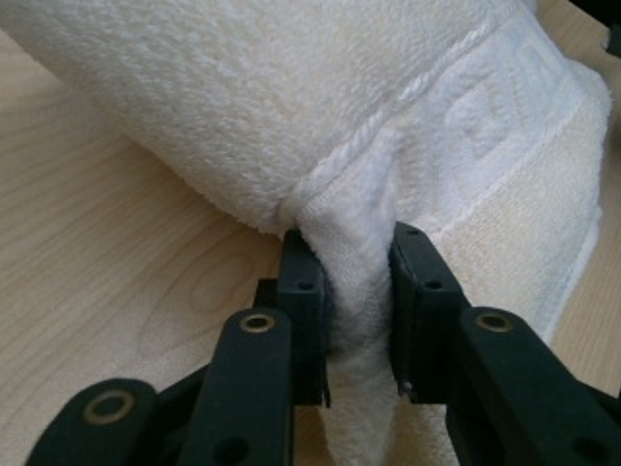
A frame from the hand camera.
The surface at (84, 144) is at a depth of 145 mm.
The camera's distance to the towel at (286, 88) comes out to 82 mm.
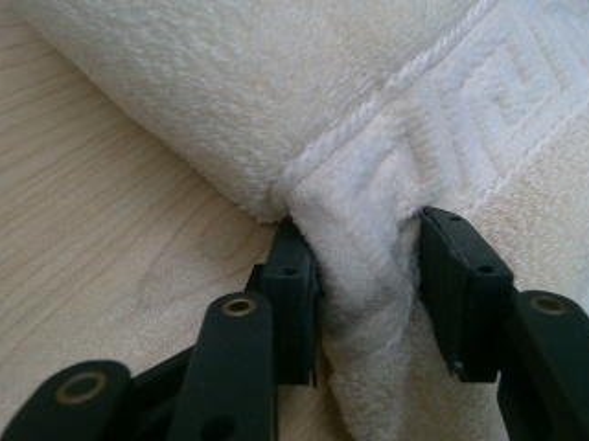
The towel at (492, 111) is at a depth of 105 mm.
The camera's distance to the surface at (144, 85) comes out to 88 mm.
